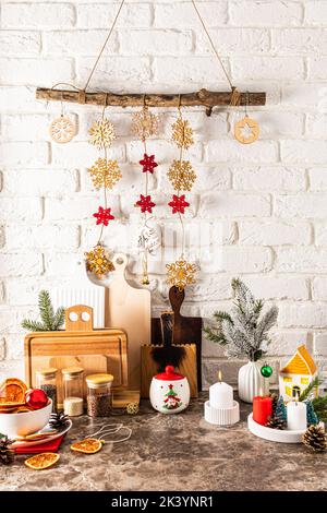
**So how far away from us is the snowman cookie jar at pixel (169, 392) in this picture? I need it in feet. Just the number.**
7

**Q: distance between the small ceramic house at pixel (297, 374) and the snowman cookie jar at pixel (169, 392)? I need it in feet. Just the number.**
1

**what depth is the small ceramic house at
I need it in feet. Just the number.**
7

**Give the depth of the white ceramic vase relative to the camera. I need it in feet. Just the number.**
7

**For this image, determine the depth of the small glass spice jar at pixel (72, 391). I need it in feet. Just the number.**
7

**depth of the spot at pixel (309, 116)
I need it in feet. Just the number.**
8

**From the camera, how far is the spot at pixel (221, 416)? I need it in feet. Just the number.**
7

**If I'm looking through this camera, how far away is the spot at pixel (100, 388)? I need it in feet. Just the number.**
7

